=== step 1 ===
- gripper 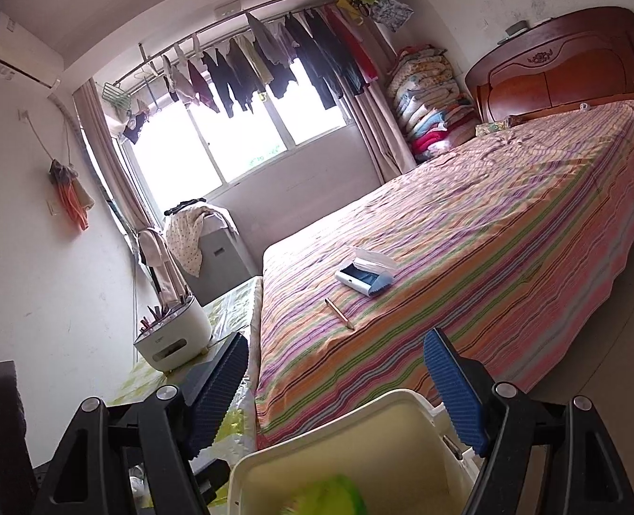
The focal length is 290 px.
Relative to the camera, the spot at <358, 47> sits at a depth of 2.11 m.
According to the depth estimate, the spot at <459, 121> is 2.11 m from the camera.
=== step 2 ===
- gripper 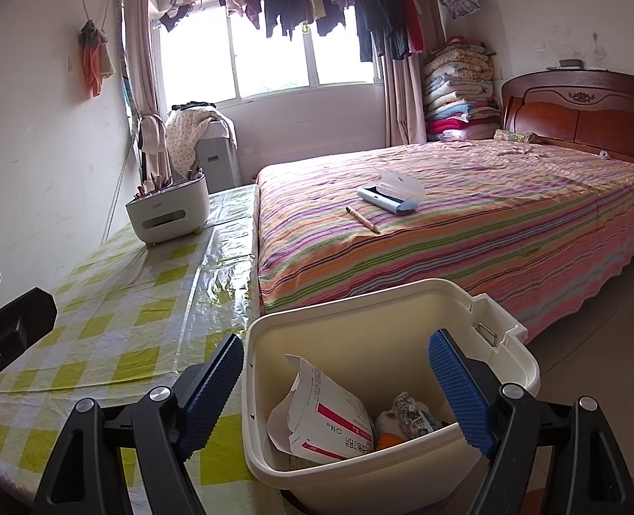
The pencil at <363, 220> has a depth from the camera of 0.49 m.
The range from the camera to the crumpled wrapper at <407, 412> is 0.27 m.
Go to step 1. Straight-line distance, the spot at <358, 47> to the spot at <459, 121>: 1.13 m.
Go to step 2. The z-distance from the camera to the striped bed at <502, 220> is 0.47 m.
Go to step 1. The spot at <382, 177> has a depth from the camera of 2.88 m.
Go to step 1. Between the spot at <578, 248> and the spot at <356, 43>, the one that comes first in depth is the spot at <578, 248>.
